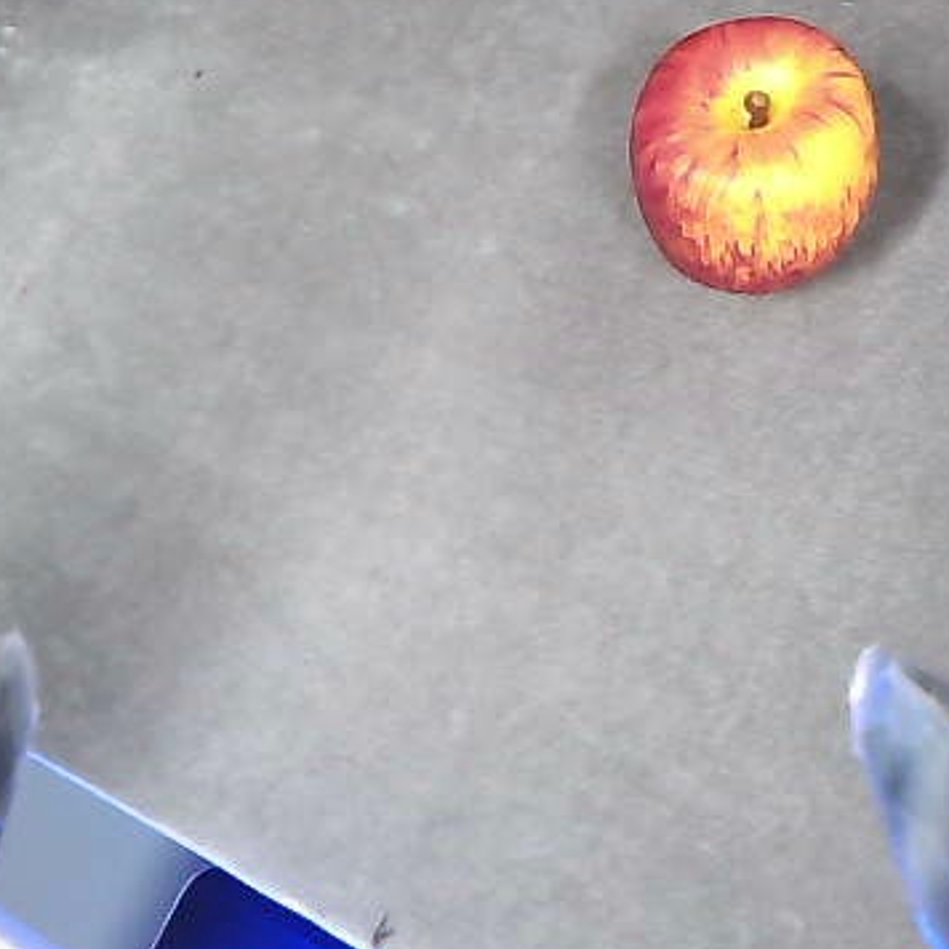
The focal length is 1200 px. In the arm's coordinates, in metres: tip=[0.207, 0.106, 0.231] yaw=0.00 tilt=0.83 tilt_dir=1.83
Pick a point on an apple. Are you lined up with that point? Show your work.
Apple: at (755, 118)
Where the gripper would land if lowered straight down: (663, 866)
Offset right in the picture ≈ 0.046 m
Offset up in the picture ≈ 0.191 m
Picture right, in the arm's axes = (cos(yaw), sin(yaw)) = (cos(0.00), sin(0.00)) = (1.000, 0.000)
Picture up, in the arm's axes = (-sin(yaw), cos(yaw)) = (0.000, 1.000)
Move = offset right × picture right + offset up × picture up = 0.046 × (1.000, 0.000) + 0.191 × (0.000, 1.000) = (0.046, 0.191) m
Target = tip + move = (0.207, 0.106) + (0.046, 0.191) = (0.253, 0.297) m
Distance to move = √(0.046² + 0.191²) = 0.196 m
Lined up (within 0.02 m)? 0.196 ≥ 0.02, so no
